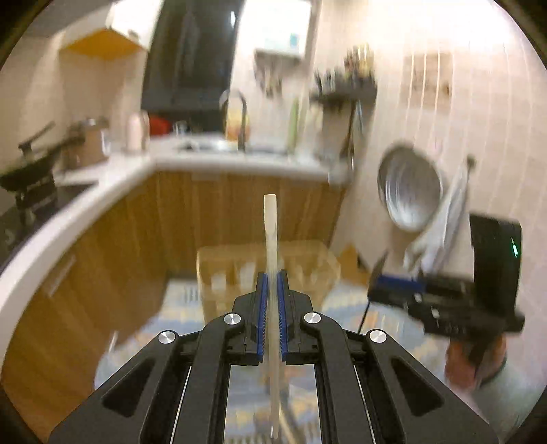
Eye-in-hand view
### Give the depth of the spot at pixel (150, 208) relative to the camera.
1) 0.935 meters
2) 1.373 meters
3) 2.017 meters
1

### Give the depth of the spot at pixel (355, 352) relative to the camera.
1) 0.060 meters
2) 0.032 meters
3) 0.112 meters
1

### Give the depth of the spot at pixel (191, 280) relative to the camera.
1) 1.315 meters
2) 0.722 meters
1

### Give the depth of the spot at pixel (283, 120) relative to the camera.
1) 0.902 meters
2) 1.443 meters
2

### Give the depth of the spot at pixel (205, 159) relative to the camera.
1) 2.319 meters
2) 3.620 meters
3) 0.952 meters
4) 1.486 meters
3

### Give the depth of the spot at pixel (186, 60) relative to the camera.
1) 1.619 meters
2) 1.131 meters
2

